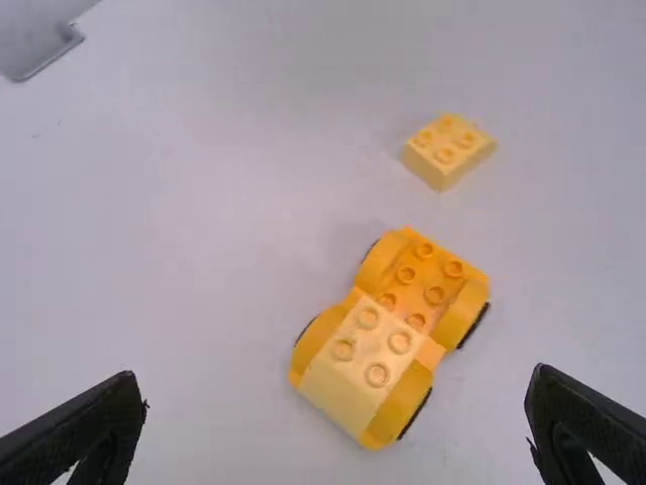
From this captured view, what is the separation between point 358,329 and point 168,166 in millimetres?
173

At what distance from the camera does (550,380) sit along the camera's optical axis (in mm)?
85

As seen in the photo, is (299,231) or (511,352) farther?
(299,231)

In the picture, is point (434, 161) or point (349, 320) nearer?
point (349, 320)

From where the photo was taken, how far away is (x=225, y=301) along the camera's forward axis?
8.32 inches

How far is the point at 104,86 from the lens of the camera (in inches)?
11.56

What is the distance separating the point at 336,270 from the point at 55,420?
0.156 metres

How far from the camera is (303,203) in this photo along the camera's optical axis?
0.235 metres

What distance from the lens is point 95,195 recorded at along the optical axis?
0.816ft

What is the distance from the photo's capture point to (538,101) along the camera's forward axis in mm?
259

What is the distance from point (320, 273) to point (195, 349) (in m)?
0.075

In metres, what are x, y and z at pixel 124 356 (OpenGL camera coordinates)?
(-0.107, -0.057, -0.202)

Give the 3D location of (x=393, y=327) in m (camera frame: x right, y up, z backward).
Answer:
(0.025, -0.033, -0.161)

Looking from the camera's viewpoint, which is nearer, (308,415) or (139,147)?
(308,415)

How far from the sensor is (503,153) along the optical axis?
0.242 meters

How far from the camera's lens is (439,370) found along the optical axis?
0.621ft

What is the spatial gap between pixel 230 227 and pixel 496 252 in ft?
0.493
